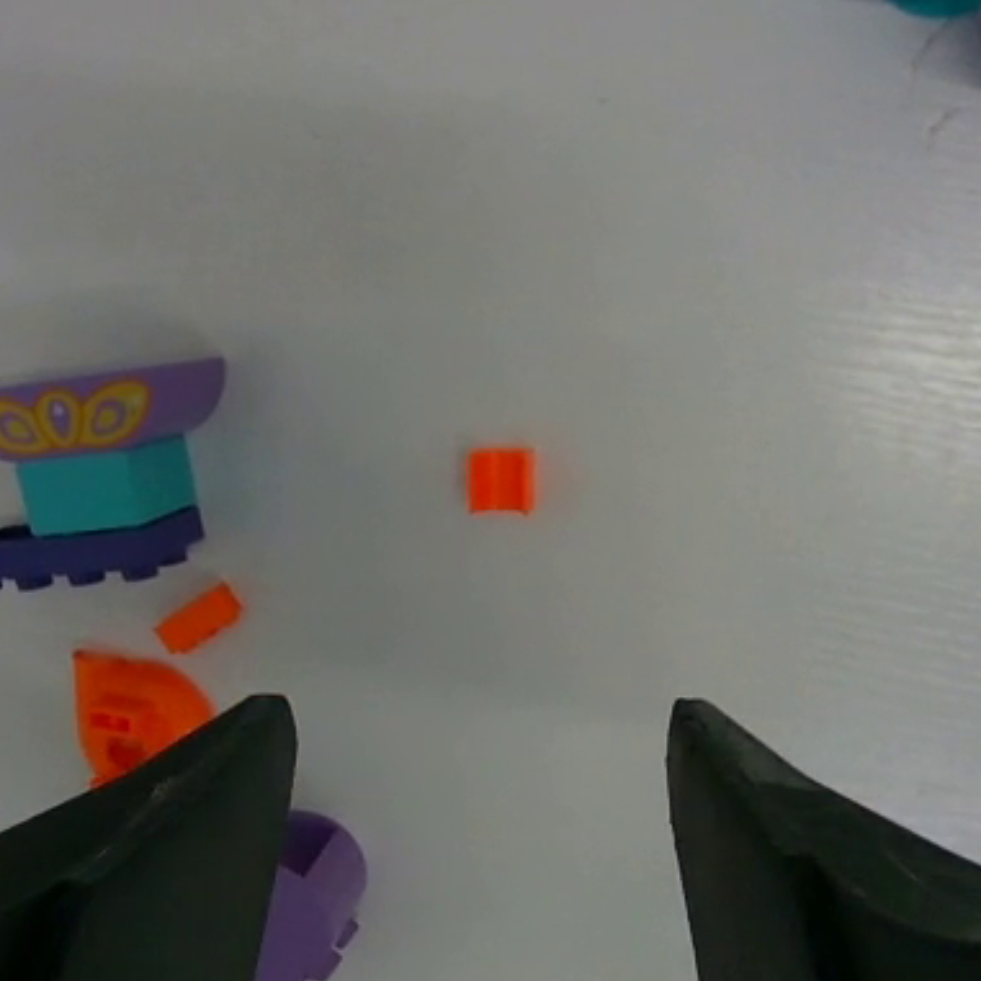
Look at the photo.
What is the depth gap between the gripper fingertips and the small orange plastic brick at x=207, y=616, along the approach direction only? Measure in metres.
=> 0.096 m.
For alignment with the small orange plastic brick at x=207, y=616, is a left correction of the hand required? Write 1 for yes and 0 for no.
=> 1
